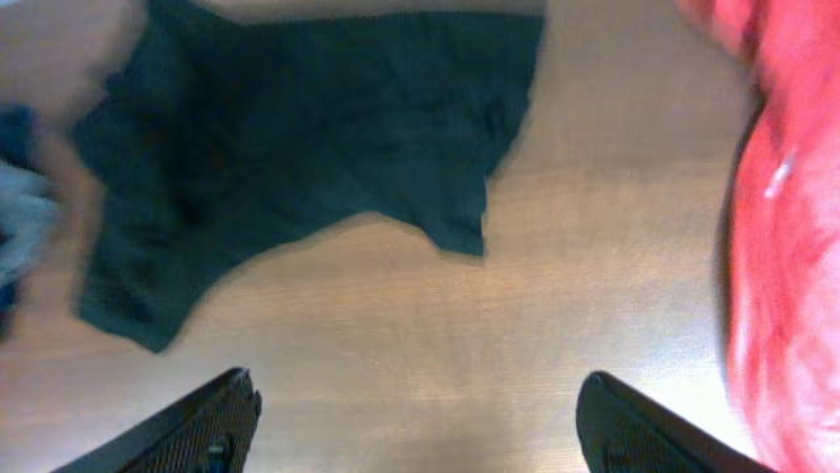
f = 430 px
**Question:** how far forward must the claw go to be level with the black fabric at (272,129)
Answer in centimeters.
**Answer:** 38 cm

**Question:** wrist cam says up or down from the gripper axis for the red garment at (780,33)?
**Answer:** up

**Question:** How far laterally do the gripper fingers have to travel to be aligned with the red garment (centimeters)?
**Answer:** 28 cm to the right

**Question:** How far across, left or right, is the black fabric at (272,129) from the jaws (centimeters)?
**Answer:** 16 cm to the left

